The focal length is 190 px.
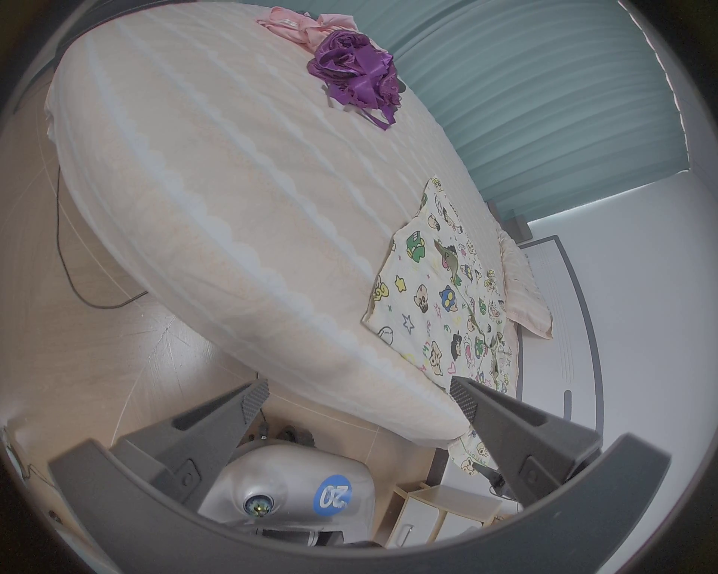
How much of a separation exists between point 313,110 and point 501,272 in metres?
1.011

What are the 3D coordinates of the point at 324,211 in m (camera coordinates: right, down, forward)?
(-0.034, -0.076, 0.185)

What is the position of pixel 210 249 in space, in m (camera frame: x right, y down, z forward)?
(-0.107, -0.027, 0.119)

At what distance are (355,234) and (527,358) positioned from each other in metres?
1.189

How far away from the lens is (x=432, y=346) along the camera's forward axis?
25.5cm

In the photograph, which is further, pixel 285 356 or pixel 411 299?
pixel 411 299

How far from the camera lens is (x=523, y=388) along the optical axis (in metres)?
0.726

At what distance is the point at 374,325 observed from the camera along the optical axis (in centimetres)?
18.7

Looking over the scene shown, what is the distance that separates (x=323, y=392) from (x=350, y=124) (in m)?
0.397

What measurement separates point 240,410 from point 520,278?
1.185 metres

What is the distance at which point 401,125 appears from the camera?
1.392 feet

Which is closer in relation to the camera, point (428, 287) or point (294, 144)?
point (294, 144)

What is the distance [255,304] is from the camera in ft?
0.460

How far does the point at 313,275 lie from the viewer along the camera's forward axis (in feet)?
0.541

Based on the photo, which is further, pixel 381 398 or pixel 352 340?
pixel 381 398

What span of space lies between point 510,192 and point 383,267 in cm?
185.6

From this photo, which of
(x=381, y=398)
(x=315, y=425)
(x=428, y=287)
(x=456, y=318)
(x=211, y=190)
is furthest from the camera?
(x=315, y=425)

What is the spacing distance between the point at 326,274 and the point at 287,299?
42mm

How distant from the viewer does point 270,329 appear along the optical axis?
150mm

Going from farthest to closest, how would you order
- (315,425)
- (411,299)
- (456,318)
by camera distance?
(315,425) > (456,318) > (411,299)

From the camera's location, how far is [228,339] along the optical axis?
17.7cm

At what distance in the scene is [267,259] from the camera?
0.142 meters

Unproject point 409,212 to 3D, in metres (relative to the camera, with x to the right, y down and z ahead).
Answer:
(0.085, -0.125, 0.302)
